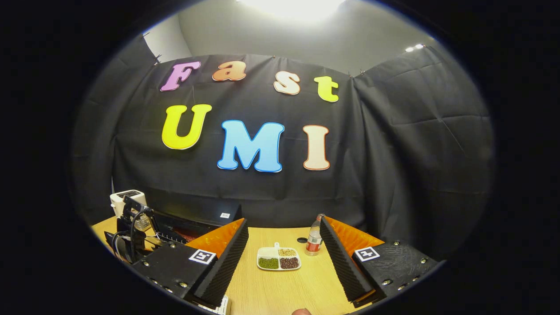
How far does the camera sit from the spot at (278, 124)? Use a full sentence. From where the picture was taken, the spot at (278, 124) is about 0.815 meters away.
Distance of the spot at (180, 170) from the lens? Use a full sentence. The camera is separated from the spot at (180, 170) by 0.651 meters.
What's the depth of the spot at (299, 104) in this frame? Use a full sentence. The image puts the spot at (299, 104) at a depth of 0.879 meters.
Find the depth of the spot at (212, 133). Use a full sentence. Seen from the camera, the spot at (212, 133) lies at a depth of 0.718 meters.
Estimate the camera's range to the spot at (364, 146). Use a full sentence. The spot at (364, 146) sits 0.941 meters from the camera.
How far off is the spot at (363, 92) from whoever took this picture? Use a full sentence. Seen from the camera, the spot at (363, 92) lies at a depth of 1.005 meters.
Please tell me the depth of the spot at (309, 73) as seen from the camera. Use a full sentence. The distance from the camera to the spot at (309, 73) is 0.982 meters.
